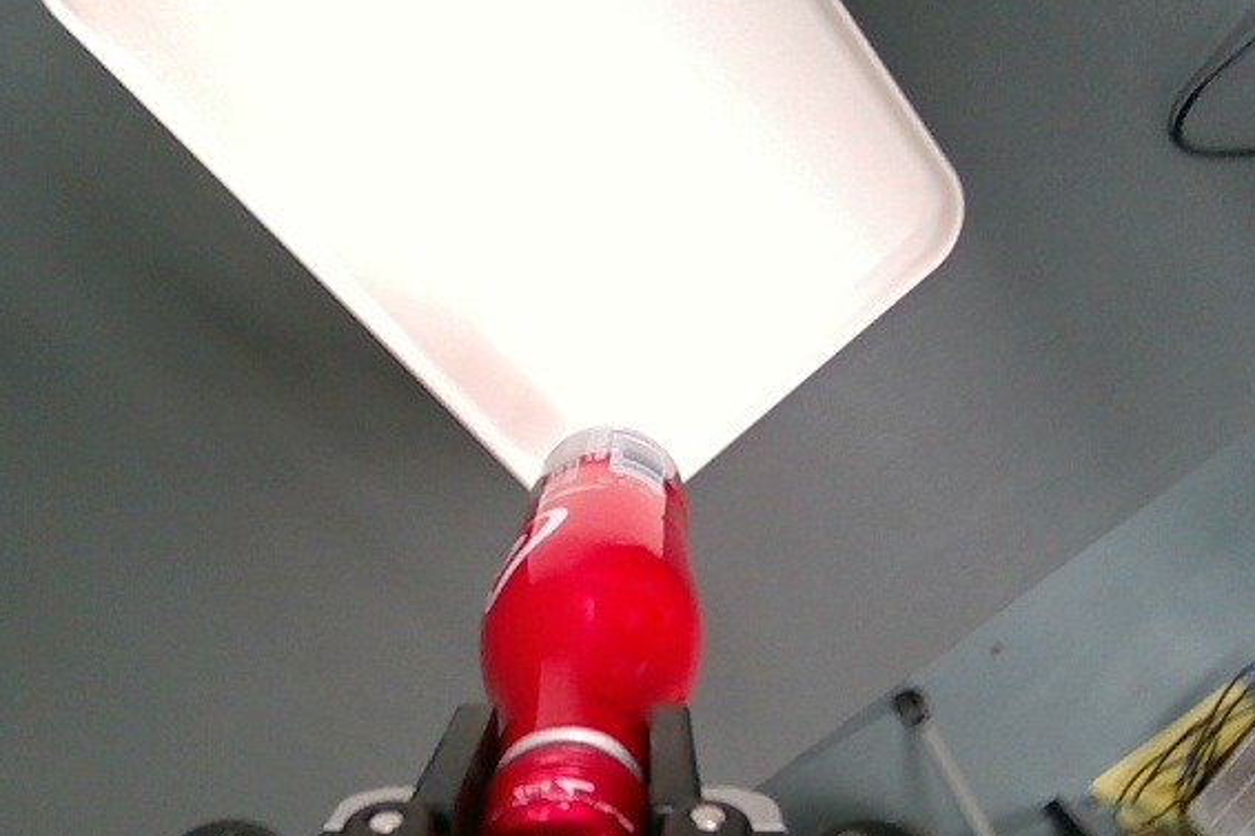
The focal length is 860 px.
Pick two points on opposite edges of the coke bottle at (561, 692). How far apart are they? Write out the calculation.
Actual size ≈ 4.1 cm
Opposite edges: (486, 690), (686, 697)
Apparent size = √((686 - 486)² + (697 - 690)²) = 200 px
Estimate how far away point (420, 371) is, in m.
0.43
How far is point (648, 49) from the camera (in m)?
0.40
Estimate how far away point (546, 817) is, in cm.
12.6
